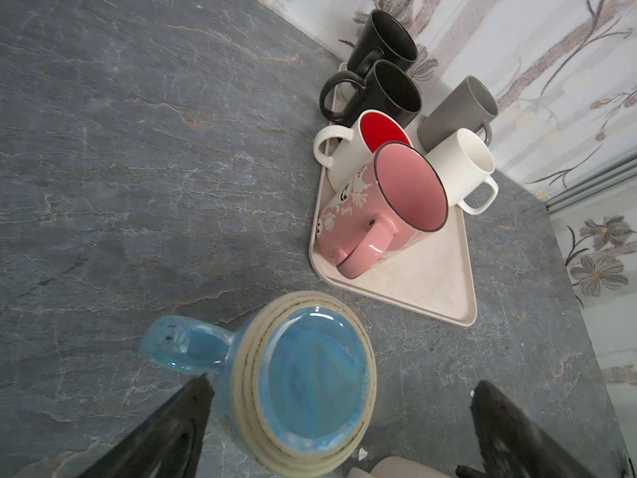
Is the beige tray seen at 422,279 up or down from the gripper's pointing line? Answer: down
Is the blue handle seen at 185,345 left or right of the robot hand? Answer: left
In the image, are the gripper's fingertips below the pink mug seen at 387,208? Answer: yes
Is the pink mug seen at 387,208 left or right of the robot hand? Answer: right
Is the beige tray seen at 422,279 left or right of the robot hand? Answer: right
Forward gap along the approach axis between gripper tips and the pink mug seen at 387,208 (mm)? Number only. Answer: 137
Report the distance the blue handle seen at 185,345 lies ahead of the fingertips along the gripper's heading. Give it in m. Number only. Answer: 0.035
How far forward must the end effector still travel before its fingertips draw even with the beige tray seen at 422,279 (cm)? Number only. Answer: 24.7
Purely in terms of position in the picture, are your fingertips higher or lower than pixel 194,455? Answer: higher
